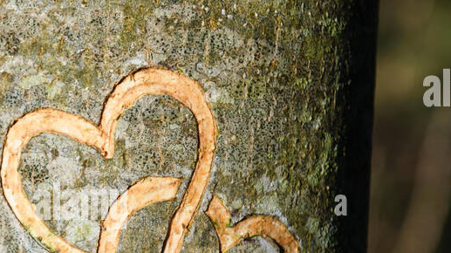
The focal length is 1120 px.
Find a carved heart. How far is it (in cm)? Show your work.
Position in the image: (106, 151)
Endpoints: (19, 222), (211, 110)
Size in pixels = √((211 − 19)² + (222 − 110)²) = 222 px
Physical size ≈ 11.9 cm
Depth = focal length × physical size ÷ size in pixels = 1120 × 11.9 ÷ 222 = 60.0 cm
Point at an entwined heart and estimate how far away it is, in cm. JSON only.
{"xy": [174, 234], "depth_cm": 60.0}
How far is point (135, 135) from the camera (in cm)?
59.5
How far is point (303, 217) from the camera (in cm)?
62.5
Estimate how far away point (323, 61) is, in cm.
62.7
